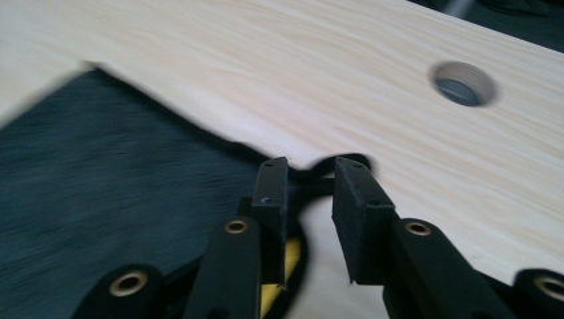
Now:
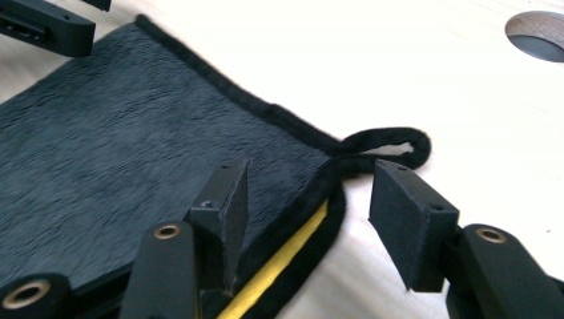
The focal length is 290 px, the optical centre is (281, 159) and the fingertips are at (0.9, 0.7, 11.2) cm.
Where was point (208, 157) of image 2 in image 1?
[182, 197]
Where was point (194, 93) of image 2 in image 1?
[160, 136]
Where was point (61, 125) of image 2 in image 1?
[18, 179]
